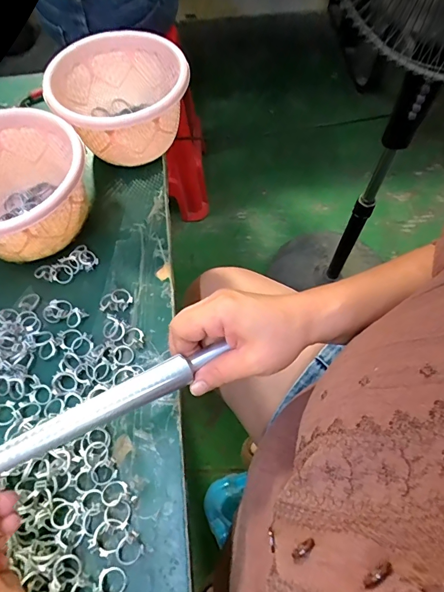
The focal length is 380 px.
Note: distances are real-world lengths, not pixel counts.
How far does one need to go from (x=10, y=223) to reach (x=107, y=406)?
18.4cm

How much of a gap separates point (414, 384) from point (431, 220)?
4.452ft

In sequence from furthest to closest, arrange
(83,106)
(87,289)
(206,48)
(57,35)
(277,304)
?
(206,48) > (57,35) > (83,106) > (87,289) > (277,304)

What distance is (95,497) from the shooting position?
0.975 feet

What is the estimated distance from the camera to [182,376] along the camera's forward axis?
0.914ft

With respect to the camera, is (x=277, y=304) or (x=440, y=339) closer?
(x=440, y=339)

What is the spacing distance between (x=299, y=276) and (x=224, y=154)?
0.69 m

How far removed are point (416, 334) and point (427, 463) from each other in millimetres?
68

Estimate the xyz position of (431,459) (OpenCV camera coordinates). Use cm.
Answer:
(9.3, 7.2, 17.0)

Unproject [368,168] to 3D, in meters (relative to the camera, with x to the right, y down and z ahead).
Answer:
(0.519, -0.452, 1.362)

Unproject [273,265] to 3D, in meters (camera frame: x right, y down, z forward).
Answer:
(0.169, -0.102, 1.270)

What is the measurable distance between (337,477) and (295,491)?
28mm

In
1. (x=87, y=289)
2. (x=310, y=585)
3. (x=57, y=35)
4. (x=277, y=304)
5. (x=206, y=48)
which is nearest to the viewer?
(x=310, y=585)

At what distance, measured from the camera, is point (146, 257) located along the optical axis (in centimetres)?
40.2

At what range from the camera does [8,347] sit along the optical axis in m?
0.35

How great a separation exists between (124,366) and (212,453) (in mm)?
743

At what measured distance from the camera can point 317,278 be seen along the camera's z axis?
1.17m

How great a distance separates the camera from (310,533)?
193 mm

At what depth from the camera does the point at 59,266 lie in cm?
39.1

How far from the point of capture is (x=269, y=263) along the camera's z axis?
127.0cm

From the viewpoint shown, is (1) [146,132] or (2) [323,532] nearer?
(2) [323,532]

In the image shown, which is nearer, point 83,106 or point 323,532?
point 323,532

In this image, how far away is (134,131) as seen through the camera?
39.3cm
